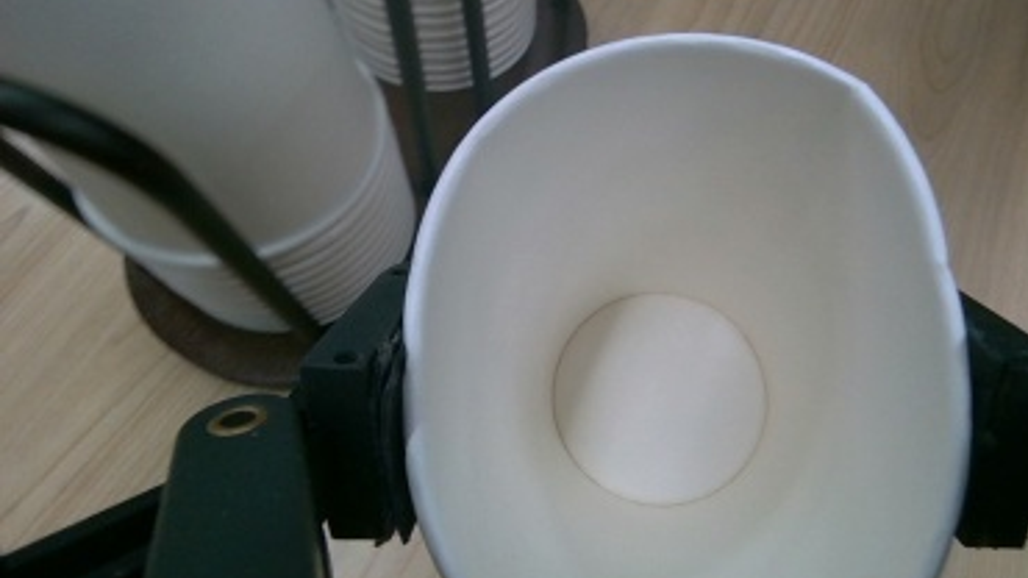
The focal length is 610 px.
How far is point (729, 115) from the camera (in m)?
0.090
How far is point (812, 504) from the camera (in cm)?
9.0
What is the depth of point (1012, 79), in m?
0.274
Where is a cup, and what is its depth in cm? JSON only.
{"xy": [668, 412], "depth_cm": 14.5}
